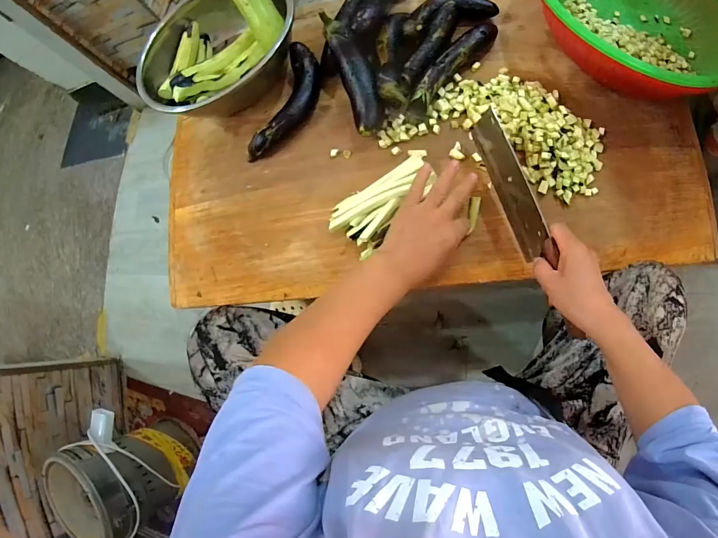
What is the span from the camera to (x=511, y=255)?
498 mm

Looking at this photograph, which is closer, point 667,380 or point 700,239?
point 667,380

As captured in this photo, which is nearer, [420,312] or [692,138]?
[692,138]

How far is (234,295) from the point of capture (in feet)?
1.876

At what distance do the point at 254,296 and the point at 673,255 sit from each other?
616 millimetres

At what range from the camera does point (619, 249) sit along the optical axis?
46.5 centimetres

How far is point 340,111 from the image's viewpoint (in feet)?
1.885

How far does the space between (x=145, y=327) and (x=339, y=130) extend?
81.0 centimetres

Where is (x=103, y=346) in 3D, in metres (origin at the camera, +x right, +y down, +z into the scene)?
(-0.795, 0.224, 1.031)

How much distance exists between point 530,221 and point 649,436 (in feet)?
0.905

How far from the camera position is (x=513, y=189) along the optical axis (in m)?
0.452

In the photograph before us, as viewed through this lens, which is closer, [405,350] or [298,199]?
[298,199]

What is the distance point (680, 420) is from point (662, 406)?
0.024m

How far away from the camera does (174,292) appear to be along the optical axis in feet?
1.934

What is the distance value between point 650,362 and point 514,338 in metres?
0.538

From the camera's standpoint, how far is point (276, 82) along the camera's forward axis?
1.982 feet

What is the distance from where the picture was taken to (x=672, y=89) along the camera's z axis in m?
0.389

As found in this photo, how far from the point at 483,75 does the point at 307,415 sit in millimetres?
512

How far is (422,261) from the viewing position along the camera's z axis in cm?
43.0

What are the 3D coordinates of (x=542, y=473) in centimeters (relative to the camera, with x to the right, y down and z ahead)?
(12.6, 14.6, 23.5)

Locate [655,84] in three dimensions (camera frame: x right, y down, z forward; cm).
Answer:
(39.7, -26.6, 39.6)

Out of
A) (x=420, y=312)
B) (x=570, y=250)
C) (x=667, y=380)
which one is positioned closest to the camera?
(x=667, y=380)

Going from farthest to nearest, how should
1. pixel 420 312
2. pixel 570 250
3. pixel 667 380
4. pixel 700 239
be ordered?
pixel 420 312 > pixel 700 239 > pixel 570 250 > pixel 667 380
